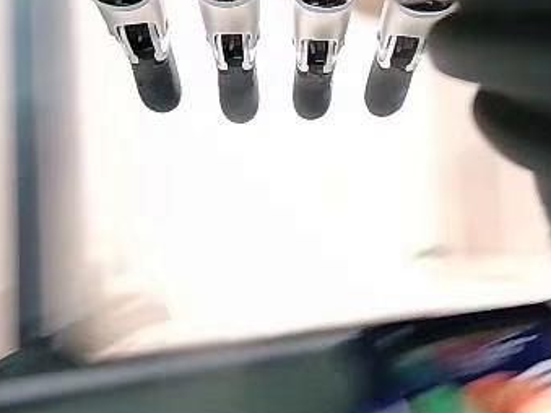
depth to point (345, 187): 50.8 cm.
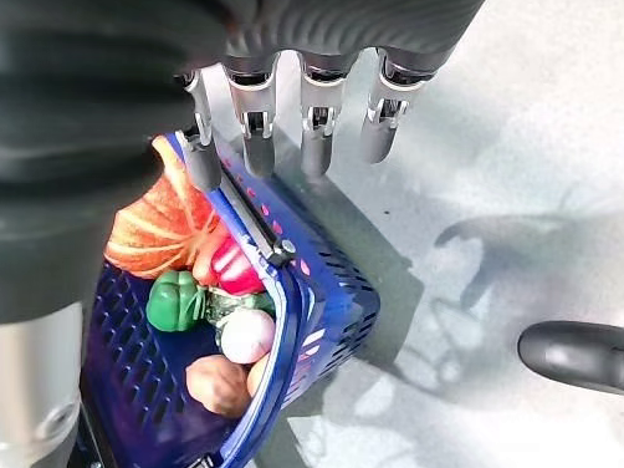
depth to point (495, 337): 53.7 cm.
